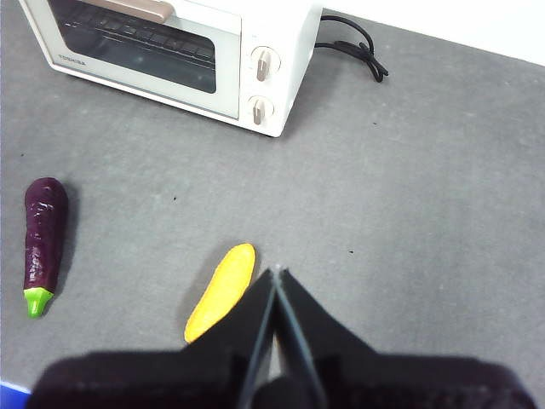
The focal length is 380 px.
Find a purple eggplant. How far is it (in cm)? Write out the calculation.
Pixel: (46, 199)
Endpoints: (44, 306), (46, 177)
Size in the image = √((46 - 44)² + (306 - 177)²) = 129 px
True size ≈ 15.2 cm
Distance from the camera = focal length · true size / size in the image = 380 · 15.2 / 129 = 44.8 cm
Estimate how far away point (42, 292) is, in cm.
41.2
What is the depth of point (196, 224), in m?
0.50
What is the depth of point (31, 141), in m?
0.53
